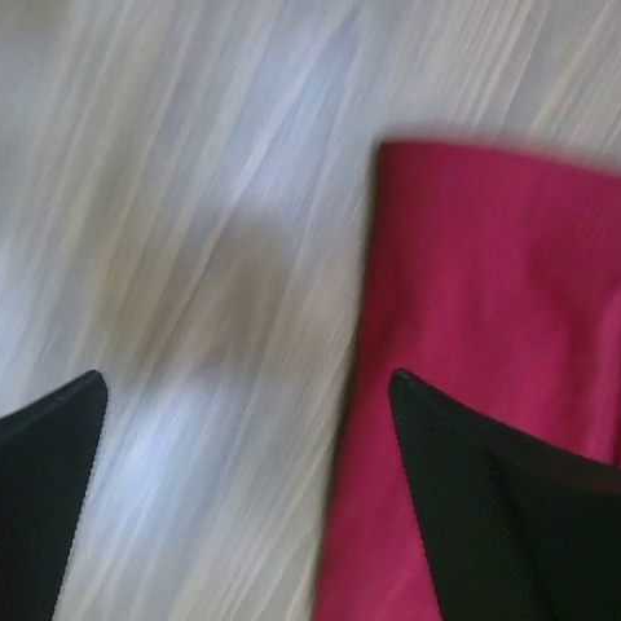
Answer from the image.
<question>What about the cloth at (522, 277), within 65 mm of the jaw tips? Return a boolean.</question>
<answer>False</answer>
